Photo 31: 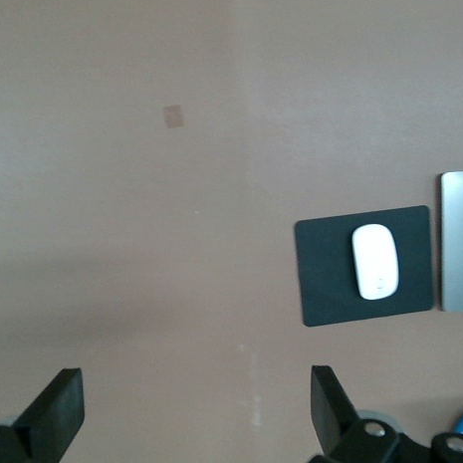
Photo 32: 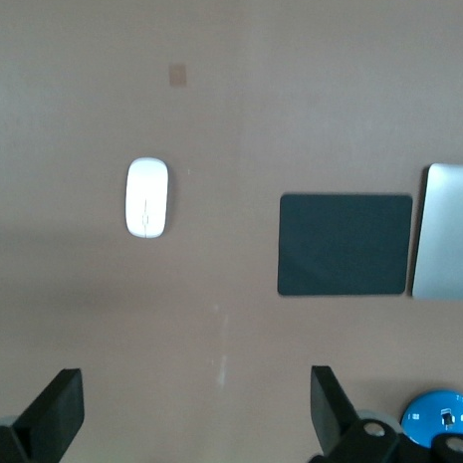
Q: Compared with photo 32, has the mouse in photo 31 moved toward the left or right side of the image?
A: Right
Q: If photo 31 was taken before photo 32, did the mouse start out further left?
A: No
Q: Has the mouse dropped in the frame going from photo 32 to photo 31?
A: Yes
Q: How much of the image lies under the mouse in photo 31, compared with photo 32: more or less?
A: Less
